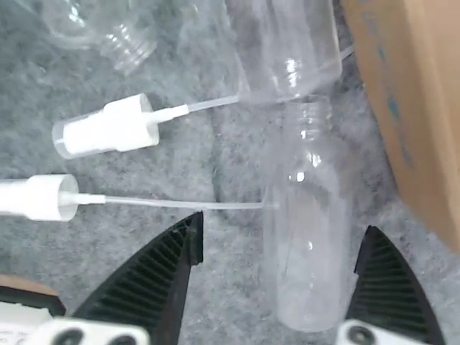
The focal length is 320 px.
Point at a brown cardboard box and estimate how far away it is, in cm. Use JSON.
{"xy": [406, 39], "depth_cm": 9.7}
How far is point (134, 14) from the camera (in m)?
0.14
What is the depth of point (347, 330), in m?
0.08
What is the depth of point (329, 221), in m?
0.16
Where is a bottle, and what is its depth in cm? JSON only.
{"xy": [309, 197], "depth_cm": 15.9}
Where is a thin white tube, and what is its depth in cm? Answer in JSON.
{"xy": [138, 201], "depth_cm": 17.3}
